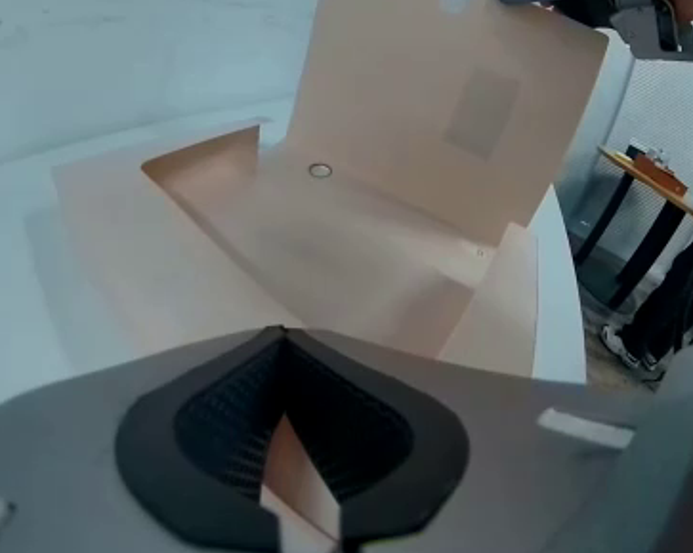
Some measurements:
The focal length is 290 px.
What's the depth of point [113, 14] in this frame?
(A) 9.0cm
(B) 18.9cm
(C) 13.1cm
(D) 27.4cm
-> (B)
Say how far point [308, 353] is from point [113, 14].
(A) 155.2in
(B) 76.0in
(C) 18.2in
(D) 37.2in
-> (C)
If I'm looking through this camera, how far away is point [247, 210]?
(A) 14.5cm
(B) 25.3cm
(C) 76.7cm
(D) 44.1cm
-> (B)
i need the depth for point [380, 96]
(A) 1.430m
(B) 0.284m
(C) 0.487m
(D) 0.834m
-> (B)
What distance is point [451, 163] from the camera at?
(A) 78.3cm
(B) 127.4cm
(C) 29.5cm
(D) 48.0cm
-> (C)
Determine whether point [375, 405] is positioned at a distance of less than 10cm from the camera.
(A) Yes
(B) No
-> (A)
